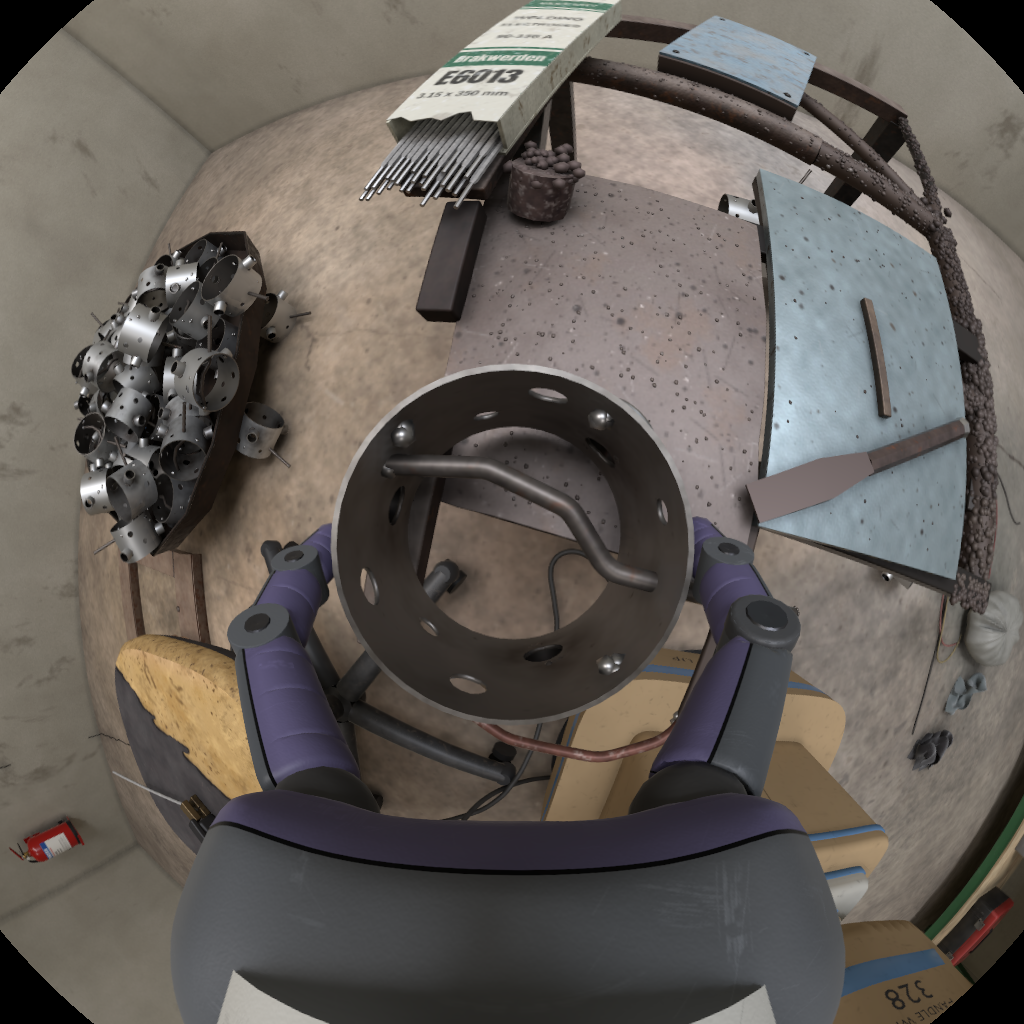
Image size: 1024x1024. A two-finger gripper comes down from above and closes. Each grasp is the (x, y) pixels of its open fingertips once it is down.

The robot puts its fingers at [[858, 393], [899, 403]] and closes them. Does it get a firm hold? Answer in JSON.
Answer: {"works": true}

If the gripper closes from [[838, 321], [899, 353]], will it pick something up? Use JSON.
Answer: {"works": true}

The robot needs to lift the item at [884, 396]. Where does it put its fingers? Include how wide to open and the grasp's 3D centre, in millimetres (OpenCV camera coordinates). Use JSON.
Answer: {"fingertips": [[858, 352], [889, 362]], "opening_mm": 30, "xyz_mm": [234, -100, 168]}

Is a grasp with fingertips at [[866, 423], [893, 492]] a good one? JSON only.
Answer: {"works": true}

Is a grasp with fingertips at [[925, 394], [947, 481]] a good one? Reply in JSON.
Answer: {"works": false, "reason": "off_balance"}

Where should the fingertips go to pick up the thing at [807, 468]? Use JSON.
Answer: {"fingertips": [[870, 430], [886, 487]]}

